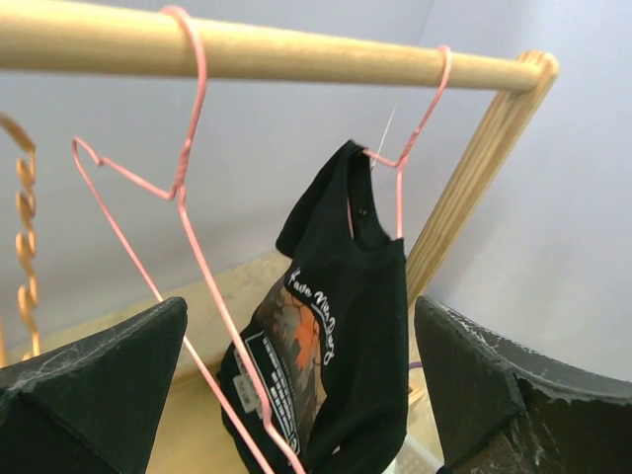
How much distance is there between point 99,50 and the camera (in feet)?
0.54

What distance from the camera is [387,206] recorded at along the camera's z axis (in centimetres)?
101.3

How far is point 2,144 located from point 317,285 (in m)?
0.41

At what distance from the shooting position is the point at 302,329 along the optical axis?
53.0cm

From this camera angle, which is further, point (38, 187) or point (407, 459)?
point (407, 459)

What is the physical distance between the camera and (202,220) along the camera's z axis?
0.73 meters

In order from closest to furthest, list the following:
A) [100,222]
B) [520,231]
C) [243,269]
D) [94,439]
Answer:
[94,439]
[100,222]
[520,231]
[243,269]

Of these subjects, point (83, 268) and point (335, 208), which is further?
point (83, 268)

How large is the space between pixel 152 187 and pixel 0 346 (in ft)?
1.07

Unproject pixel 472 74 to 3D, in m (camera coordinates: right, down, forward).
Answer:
(0.130, -0.142, 0.327)

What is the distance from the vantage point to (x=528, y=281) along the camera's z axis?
0.79m

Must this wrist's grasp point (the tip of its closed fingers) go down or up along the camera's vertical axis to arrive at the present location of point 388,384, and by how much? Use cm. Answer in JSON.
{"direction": "down", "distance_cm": 12.8}

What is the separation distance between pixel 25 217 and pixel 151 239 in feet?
0.64

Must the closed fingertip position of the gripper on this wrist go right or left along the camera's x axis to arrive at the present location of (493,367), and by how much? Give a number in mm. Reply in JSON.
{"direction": "right", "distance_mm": 45}

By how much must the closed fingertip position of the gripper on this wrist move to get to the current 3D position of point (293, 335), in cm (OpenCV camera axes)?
(-3.1, 11.1, 40.1)

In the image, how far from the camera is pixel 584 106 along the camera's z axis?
646 millimetres

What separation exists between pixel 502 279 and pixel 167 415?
700mm

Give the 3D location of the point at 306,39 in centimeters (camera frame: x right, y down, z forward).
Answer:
(-0.8, -11.7, 22.4)

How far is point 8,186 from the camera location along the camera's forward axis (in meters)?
0.47

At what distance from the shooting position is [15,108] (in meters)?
0.43

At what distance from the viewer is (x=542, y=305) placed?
0.78m

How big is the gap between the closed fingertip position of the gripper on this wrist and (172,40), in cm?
13.6

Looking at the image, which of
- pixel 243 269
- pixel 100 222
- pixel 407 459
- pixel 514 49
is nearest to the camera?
pixel 407 459

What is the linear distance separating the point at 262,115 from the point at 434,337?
62.1 cm

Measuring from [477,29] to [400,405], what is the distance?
2.325 feet

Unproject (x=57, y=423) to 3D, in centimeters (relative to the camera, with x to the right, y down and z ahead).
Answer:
(-5.2, 3.6, 7.5)

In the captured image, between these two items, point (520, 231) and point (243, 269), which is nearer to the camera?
point (520, 231)
